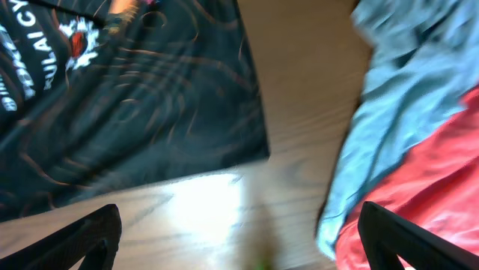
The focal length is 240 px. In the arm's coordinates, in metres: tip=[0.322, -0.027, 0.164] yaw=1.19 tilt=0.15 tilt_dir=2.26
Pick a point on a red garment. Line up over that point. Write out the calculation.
Red garment: at (428, 191)
Going straight down, the gripper lands at: (226, 118)
Offset right in the image ≈ 0.246 m
Offset up in the image ≈ -0.089 m
Image right, in the arm's axes = (cos(yaw), sin(yaw)) = (cos(1.19), sin(1.19)) = (0.372, 0.928)
Image up, in the arm's axes = (-sin(yaw), cos(yaw)) = (-0.928, 0.372)
Move = offset right × image right + offset up × image up = 0.246 × (0.372, 0.928) + (-0.089) × (-0.928, 0.372) = (0.174, 0.195) m
Target = tip + move = (0.322, -0.027) + (0.174, 0.195) = (0.496, 0.168) m
Distance to move = √(0.174² + 0.195²) = 0.261 m
Lined up already (within 0.02 m)? 0.261 ≥ 0.02, so no
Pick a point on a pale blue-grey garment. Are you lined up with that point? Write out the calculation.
Pale blue-grey garment: at (421, 32)
Going straight down, the gripper lands at: (226, 118)
Offset right in the image ≈ 0.182 m
Offset up in the image ≈ 0.088 m
Image right, in the arm's axes = (cos(yaw), sin(yaw)) = (cos(1.19), sin(1.19)) = (0.372, 0.928)
Image up, in the arm's axes = (-sin(yaw), cos(yaw)) = (-0.928, 0.372)
Move = offset right × image right + offset up × image up = 0.182 × (0.372, 0.928) + 0.088 × (-0.928, 0.372) = (-0.014, 0.202) m
Target = tip + move = (0.322, -0.027) + (-0.014, 0.202) = (0.308, 0.175) m
Distance to move = √((-0.014)² + 0.202²) = 0.202 m
Lined up (within 0.02 m)? 0.202 ≥ 0.02, so no
